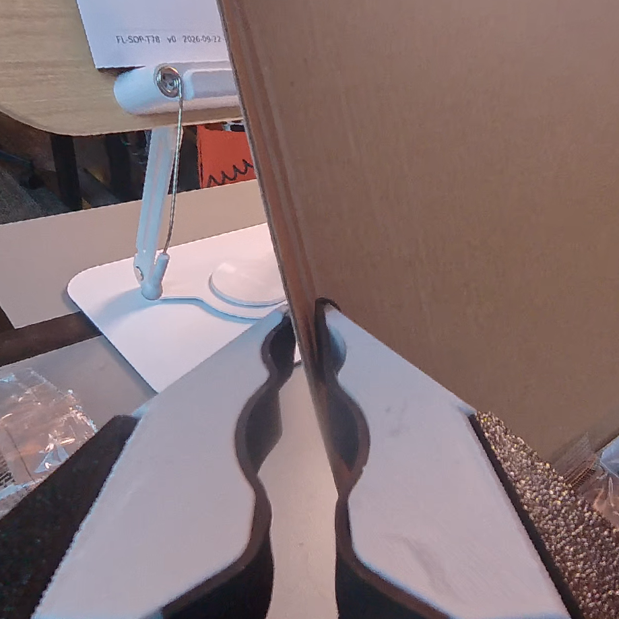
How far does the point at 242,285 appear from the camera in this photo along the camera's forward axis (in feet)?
1.330

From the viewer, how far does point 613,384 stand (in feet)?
0.838

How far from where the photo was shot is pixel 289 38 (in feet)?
0.542

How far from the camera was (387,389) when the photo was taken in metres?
0.102

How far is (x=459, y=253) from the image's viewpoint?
0.656 feet

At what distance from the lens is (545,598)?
0.205 ft

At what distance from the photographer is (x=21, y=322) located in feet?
1.175

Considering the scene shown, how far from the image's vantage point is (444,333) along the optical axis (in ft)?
0.645

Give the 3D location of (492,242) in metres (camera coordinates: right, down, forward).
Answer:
(0.070, -0.023, 0.209)

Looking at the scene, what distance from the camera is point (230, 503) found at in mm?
77
